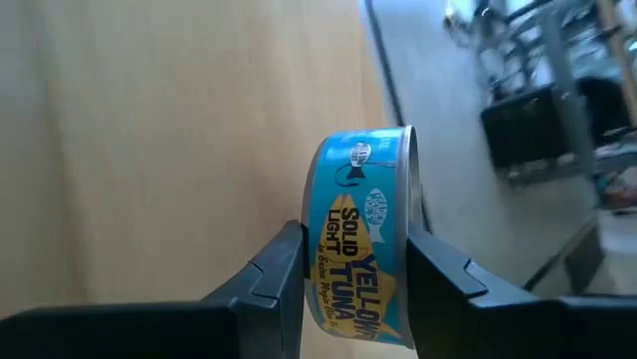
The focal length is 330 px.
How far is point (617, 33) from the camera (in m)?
2.327
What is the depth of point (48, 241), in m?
0.114
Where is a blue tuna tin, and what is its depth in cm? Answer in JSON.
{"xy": [362, 237], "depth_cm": 9.2}
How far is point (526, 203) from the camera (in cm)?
277.6
